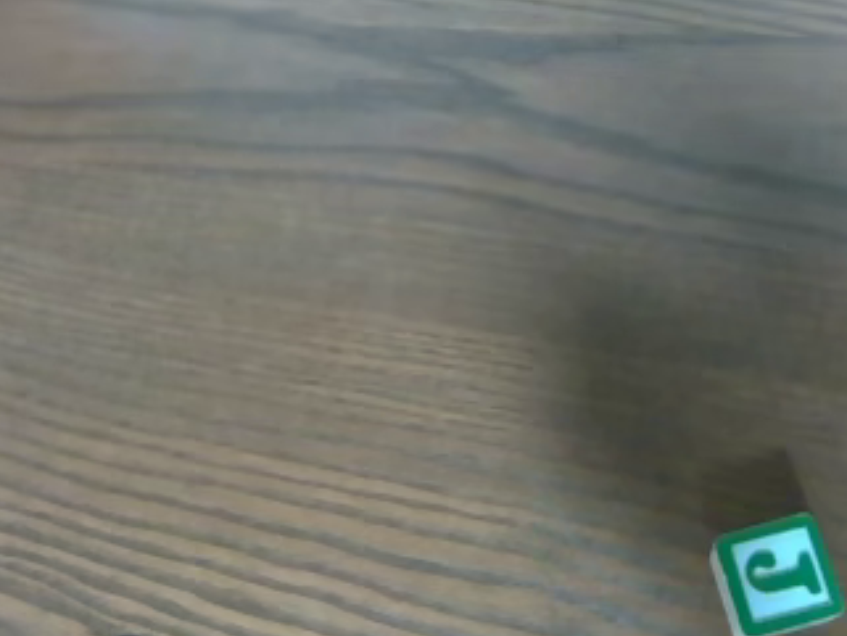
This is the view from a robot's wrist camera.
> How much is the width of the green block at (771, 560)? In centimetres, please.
3.2 cm
